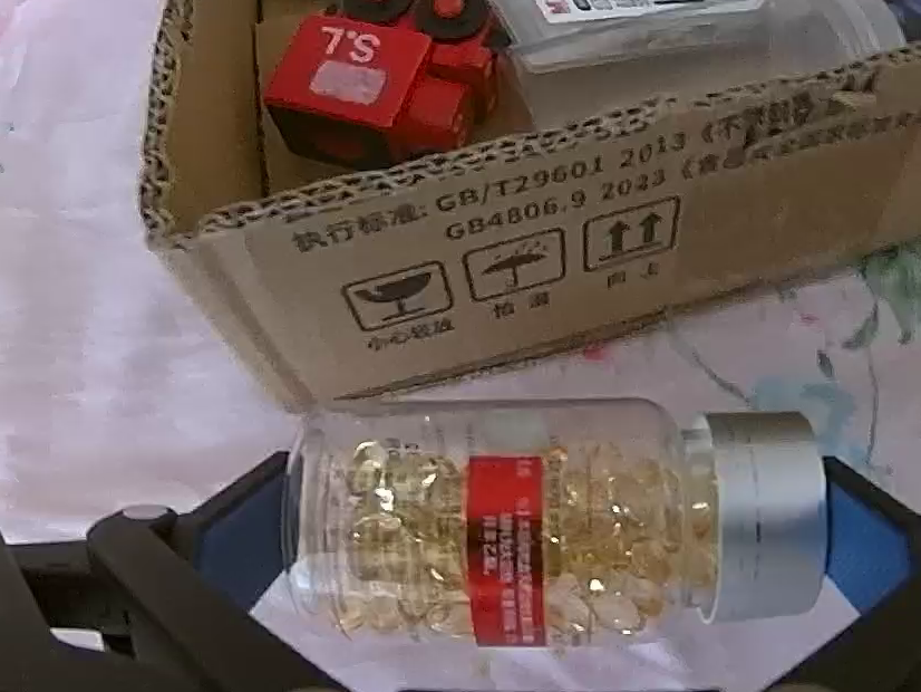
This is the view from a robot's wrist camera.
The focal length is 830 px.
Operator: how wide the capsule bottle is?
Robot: 40 mm
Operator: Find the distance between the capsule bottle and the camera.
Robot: 121 mm
